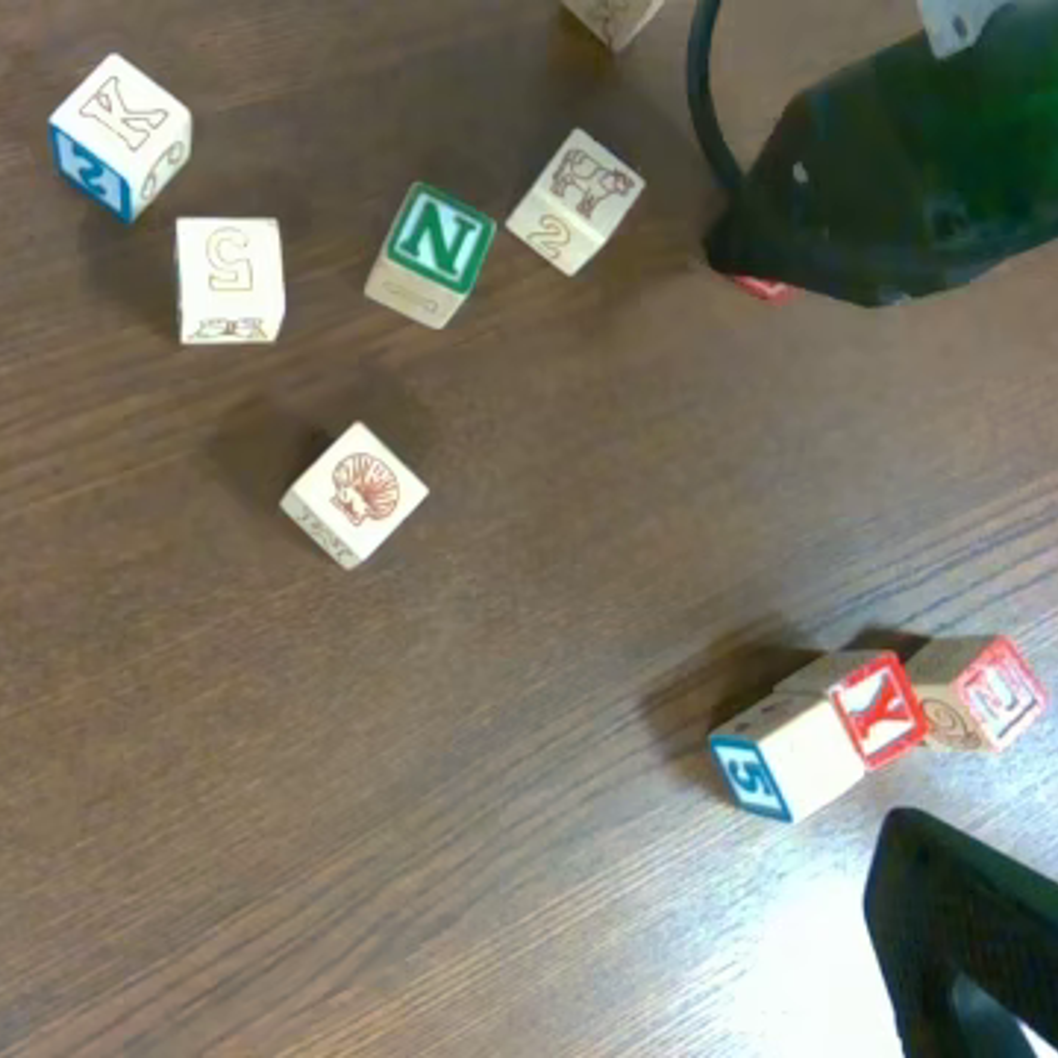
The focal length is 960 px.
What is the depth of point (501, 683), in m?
0.314
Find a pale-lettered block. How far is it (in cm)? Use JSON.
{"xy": [357, 495], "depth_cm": 28.1}
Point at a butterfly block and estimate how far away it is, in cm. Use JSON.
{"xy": [853, 677], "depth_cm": 31.1}
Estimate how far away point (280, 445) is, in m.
0.309
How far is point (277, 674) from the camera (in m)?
0.297
